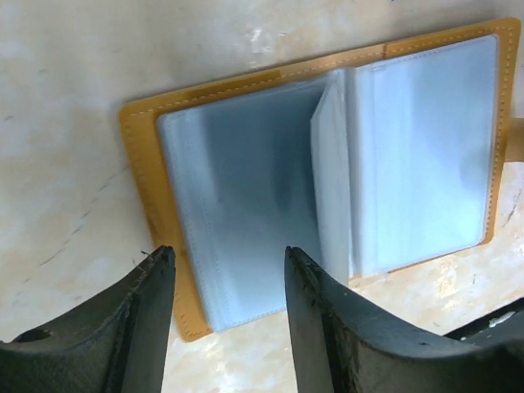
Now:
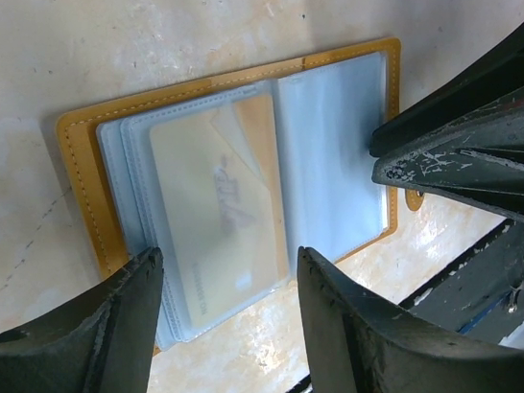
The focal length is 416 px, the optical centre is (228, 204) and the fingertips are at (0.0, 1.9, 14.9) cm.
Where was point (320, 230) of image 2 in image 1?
[393, 236]
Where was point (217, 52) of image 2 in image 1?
[288, 36]
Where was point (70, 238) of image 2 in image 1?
[125, 212]
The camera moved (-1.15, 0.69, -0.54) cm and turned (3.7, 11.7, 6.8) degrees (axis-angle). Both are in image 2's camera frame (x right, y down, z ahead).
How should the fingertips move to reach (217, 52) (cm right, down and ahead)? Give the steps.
Same point in image 1: (288, 36)
Lens distortion: small
Corrected for the turn = (288, 36) rotated by (-3.7, -11.7, -6.8) degrees = (184, 66)
Parallax in x = 184 - 217 = -33 px
Pixels from centre = 184 - 228 = -44 px
Depth = (focal length * move right - pixels from centre * move ahead) / parallax = (416 * (-1.15) - (-44) * (-0.54)) / (-33) = (-478.4 - 23.76) / (-33) = -502.16 / (-33) = 15.2 cm
Right of the camera = (x - centre x) * depth / focal length = (217 - 228) * 15.2 / 416 = -0.4 cm
Down from the camera = (y - centre y) * depth / focal length = (52 - 204) * 15.2 / 416 = -5.6 cm
Offset = (right, down, depth) - fingertips = (-0.4, -5.6, 15.2) - (0.0, 1.9, 14.9) = (-0.4, -7.5, 0.3) cm
Between the fingers? no
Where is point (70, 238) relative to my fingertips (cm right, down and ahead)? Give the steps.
Same point in image 1: (125, 212)
Lens distortion: small
Corrected for the turn = (125, 212) rotated by (-3.7, -11.7, -6.8) degrees = (32, 259)
Parallax in x = 32 - 70 = -38 px
Pixels from centre = 32 - 228 = -196 px
Depth = (focal length * move right - pixels from centre * move ahead) / parallax = (416 * (-1.15) - (-196) * (-0.54)) / (-38) = (-478.4 - 105.84) / (-38) = -584.24 / (-38) = 15.4 cm
Right of the camera = (x - centre x) * depth / focal length = (70 - 228) * 15.4 / 416 = -5.8 cm
Down from the camera = (y - centre y) * depth / focal length = (238 - 204) * 15.4 / 416 = 1.3 cm
Offset = (right, down, depth) - fingertips = (-5.8, 1.3, 15.4) - (0.0, 1.9, 14.9) = (-5.8, -0.6, 0.5) cm
Between the fingers? no
